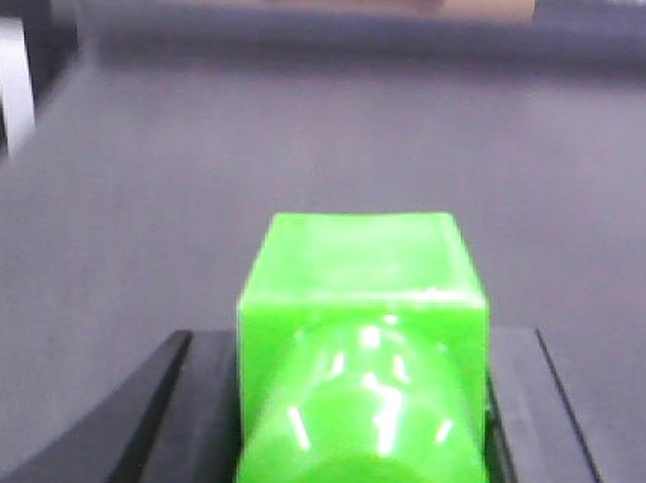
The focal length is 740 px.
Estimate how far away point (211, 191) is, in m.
0.632
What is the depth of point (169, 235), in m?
0.571
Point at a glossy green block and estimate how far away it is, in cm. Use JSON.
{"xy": [365, 306], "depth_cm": 9.1}
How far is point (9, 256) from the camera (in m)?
0.539
